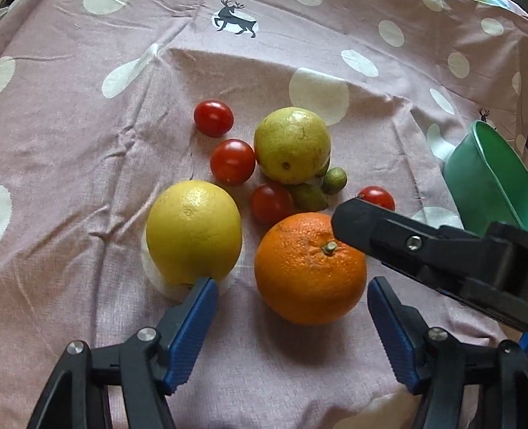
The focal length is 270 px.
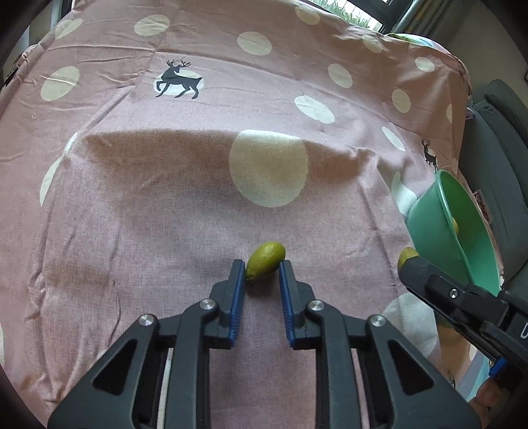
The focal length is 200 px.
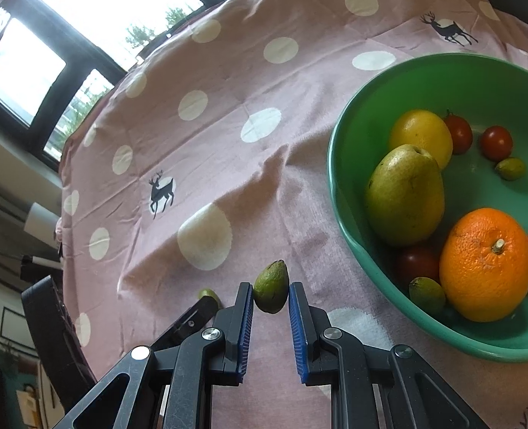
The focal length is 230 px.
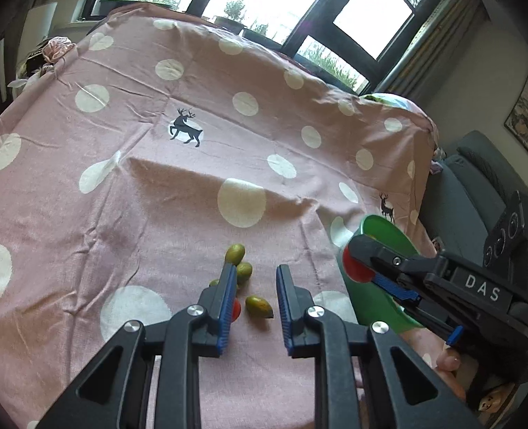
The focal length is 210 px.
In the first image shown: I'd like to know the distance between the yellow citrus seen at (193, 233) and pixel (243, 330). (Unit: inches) Looks like 2.6 inches.
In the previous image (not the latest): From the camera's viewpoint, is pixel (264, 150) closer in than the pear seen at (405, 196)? No.
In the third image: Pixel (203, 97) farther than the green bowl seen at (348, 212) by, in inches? Something like 11.6 inches.
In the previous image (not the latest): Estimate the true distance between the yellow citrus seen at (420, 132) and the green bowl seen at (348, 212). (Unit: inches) ~3.4 inches
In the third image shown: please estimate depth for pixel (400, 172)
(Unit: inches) 4.3 inches from the camera.
